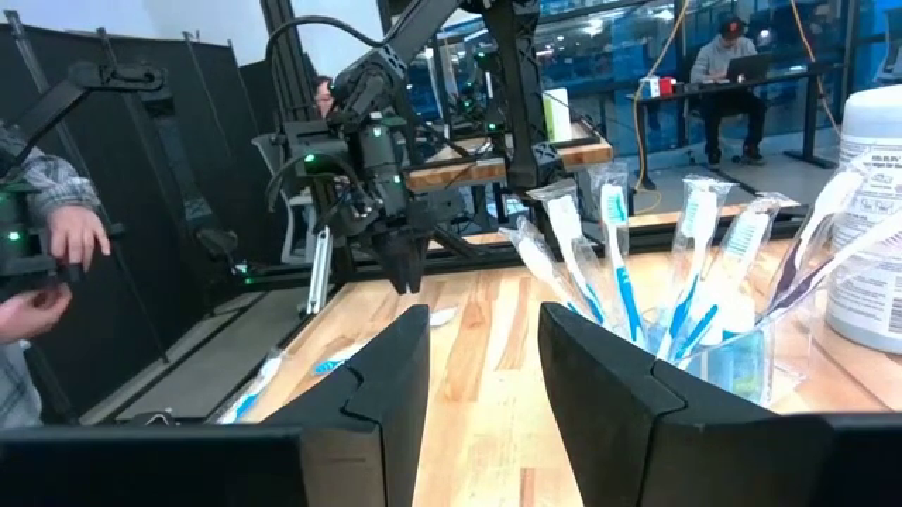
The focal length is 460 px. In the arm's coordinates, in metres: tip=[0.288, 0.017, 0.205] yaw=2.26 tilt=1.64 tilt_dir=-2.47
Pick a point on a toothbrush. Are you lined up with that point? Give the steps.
Toothbrush: pixel (832, 203)
Spot straight below the gripper: below the image
Offset right in the image ≈ 0.248 m
Offset up in the image ≈ 0.210 m
Image right, in the arm's axes = (cos(yaw), sin(yaw)) = (cos(2.26), sin(2.26)) = (-0.636, 0.772)
Image up, in the arm's axes = (-sin(yaw), cos(yaw)) = (-0.772, -0.636)
Move = offset right · image right + offset up · image up = 0.248 · (-0.636, 0.772) + 0.210 · (-0.772, -0.636) = (-0.320, 0.058) m
Target = tip + move = (0.288, 0.017) + (-0.320, 0.058) = (-0.032, 0.075) m
Length of the move = √((-0.320)² + 0.058²) = 0.325 m
Lined up (within 0.02 m)? 0.325 ≥ 0.02, so no
